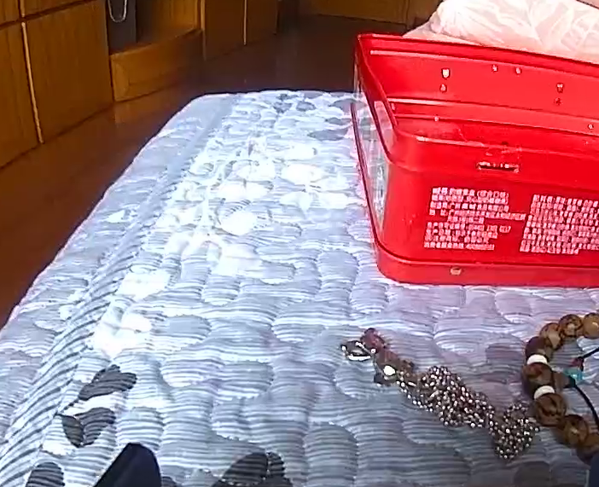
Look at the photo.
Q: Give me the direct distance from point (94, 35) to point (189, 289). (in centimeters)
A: 172.1
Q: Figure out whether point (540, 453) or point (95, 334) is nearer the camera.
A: point (540, 453)
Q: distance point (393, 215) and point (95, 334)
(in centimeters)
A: 13.3
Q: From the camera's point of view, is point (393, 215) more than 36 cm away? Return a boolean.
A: false
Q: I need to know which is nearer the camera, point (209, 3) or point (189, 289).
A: point (189, 289)
